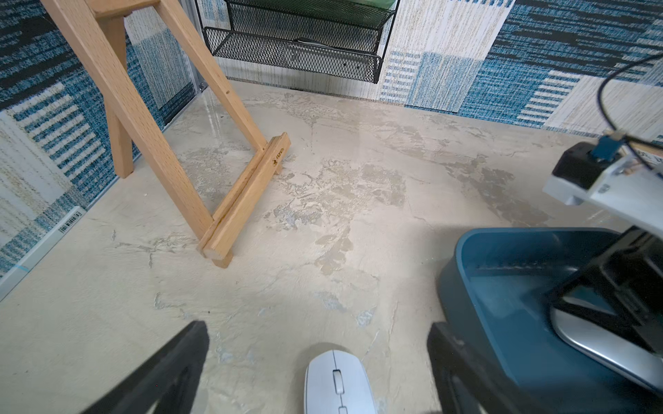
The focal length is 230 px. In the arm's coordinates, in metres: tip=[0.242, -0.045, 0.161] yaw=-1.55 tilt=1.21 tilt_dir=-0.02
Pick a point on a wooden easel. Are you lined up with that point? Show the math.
Wooden easel: pixel (90, 22)
Spot straight below the gripper: (303, 380)
Gap right in the image ~ -0.161 m
Gap up in the image ~ 0.162 m
Image right, in the arm's axes = (cos(yaw), sin(yaw)) = (cos(-1.55), sin(-1.55)) = (0.021, -1.000)
Image up, in the arm's axes = (-sin(yaw), cos(yaw)) = (1.000, 0.021)
Move = gap right * image right + gap up * image up = -0.161 * (0.021, -1.000) + 0.162 * (1.000, 0.021) = (0.159, 0.164) m
New position = tip + move = (0.242, -0.045) + (0.159, 0.164) = (0.401, 0.119) m
Length of the move = sqrt(0.159**2 + 0.164**2) = 0.228 m
Lined up (within 0.02 m)? 0.228 >= 0.02, so no
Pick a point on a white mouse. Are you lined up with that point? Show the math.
White mouse: pixel (337, 387)
Spot straight below the gripper: (303, 380)
Gap right in the image ~ 0.027 m
Gap up in the image ~ -0.006 m
Image right, in the arm's axes = (cos(yaw), sin(yaw)) = (cos(-1.55), sin(-1.55)) = (0.021, -1.000)
Image up, in the arm's axes = (-sin(yaw), cos(yaw)) = (1.000, 0.021)
Move = gap right * image right + gap up * image up = 0.027 * (0.021, -1.000) + (-0.006) * (1.000, 0.021) = (-0.005, -0.027) m
New position = tip + move = (0.242, -0.045) + (-0.005, -0.027) = (0.237, -0.072) m
Length of the move = sqrt((-0.005)**2 + (-0.027)**2) = 0.027 m
Lined up (within 0.02 m)? 0.027 >= 0.02, so no
